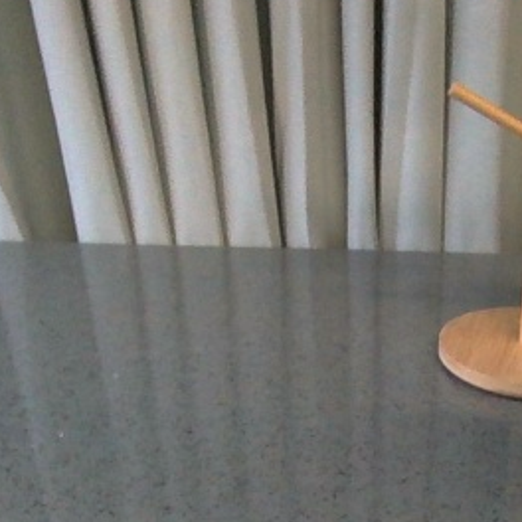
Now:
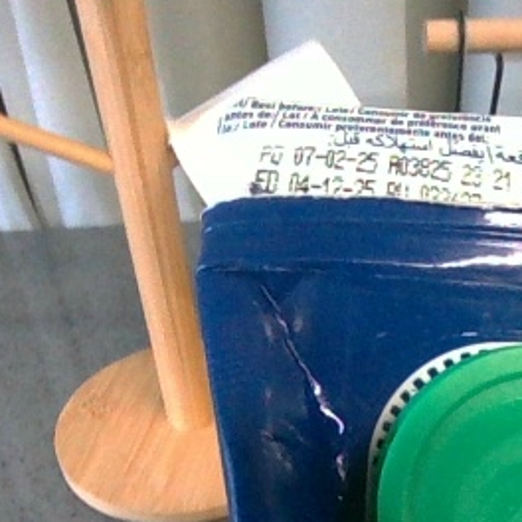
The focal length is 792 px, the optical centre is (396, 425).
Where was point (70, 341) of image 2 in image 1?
[422, 307]
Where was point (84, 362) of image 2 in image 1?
[437, 317]
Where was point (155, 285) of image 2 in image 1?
out of view
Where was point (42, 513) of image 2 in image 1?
[434, 387]
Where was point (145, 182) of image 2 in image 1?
out of view
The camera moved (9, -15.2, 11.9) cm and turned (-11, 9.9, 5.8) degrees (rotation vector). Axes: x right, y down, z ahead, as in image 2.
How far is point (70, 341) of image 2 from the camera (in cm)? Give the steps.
Match in image 1: (422, 307)
Lens distortion: small
With the camera's turn undone = (422, 307) rotated by (11, -9.9, -5.8) degrees = (261, 148)
Shift in y = 148 - 341 = -193 px
Pixels from centre = 148 - 425 = -277 px
Depth = (focal length * move down - pixels from centre * move ahead) / shift = (792 * (-15.2) - (-277) * 11.9) / (-193) = (-12038.4 - (-3296.3)) / (-193) = -8742.1 / (-193) = 45.3 cm
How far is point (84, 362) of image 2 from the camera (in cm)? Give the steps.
Match in image 1: (437, 317)
Lens distortion: small
With the camera's turn undone = (437, 317) rotated by (11, -9.9, -5.8) degrees = (278, 158)
Shift in y = 158 - 362 = -204 px
Pixels from centre = 158 - 425 = -267 px
Depth = (focal length * move down - pixels from centre * move ahead) / shift = (792 * (-15.2) - (-267) * 11.9) / (-204) = (-12038.4 - (-3177.3)) / (-204) = -8861.1 / (-204) = 43.4 cm
